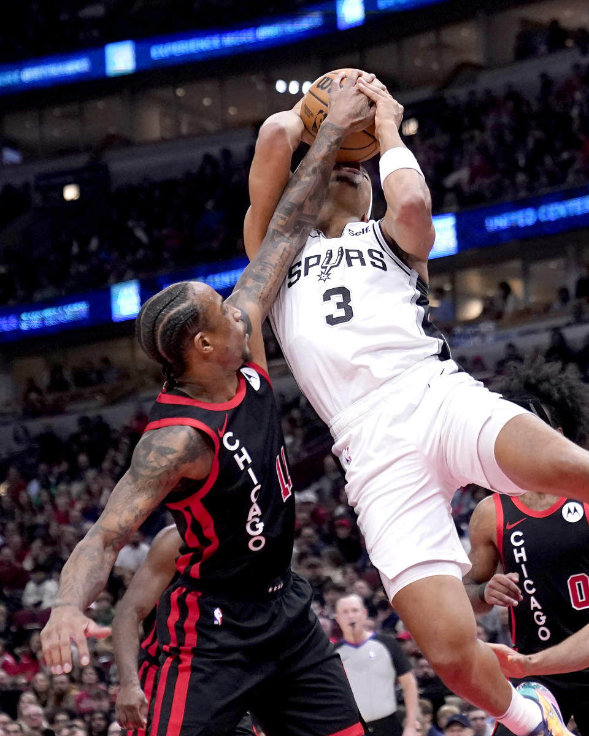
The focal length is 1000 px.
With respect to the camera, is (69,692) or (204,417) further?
(69,692)

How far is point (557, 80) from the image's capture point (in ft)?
65.6

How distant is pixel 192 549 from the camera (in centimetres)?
374

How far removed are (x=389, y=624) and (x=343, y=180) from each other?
5.75 m

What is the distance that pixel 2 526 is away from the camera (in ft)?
51.2

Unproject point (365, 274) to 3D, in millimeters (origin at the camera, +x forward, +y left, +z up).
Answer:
(4004, -284, 375)

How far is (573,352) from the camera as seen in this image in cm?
1501

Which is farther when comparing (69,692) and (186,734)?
(69,692)

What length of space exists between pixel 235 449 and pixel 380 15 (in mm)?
20845

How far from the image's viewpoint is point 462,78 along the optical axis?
70.0ft

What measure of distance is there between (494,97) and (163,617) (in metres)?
18.3

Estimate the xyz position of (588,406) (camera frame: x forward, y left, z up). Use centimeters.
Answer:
(472, -139, -18)

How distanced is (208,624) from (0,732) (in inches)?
213

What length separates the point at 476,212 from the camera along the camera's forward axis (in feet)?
59.4

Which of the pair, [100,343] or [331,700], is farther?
[100,343]

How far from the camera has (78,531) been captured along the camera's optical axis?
1365 centimetres

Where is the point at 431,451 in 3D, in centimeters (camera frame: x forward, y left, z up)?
(367, -50, -31)

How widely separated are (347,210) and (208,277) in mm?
15157

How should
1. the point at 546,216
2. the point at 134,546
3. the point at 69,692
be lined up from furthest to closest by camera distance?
the point at 546,216
the point at 134,546
the point at 69,692

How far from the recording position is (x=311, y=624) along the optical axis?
383cm

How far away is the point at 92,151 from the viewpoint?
24156 millimetres

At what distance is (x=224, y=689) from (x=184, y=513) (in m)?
0.64

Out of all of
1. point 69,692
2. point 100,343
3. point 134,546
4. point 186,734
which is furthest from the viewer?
point 100,343
